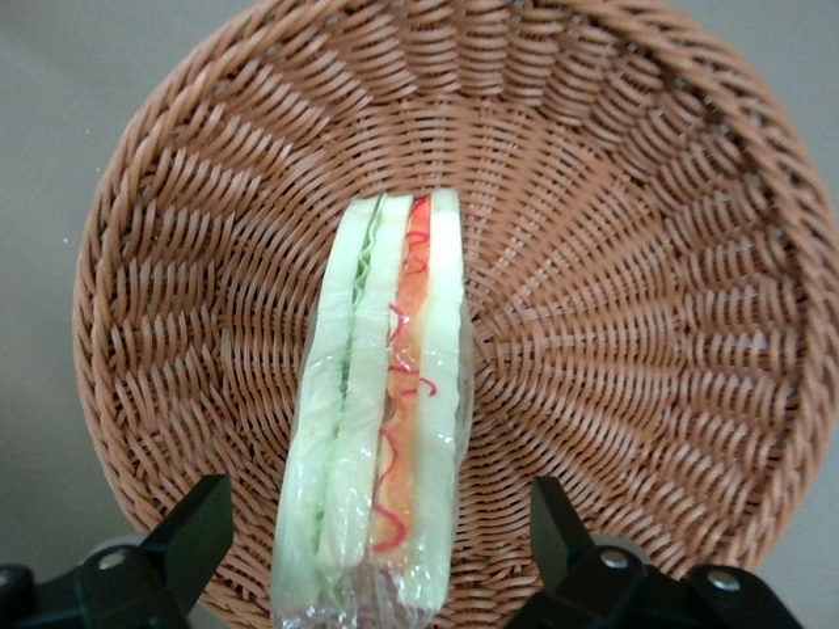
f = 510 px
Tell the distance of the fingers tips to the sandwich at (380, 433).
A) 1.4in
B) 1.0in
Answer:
B)
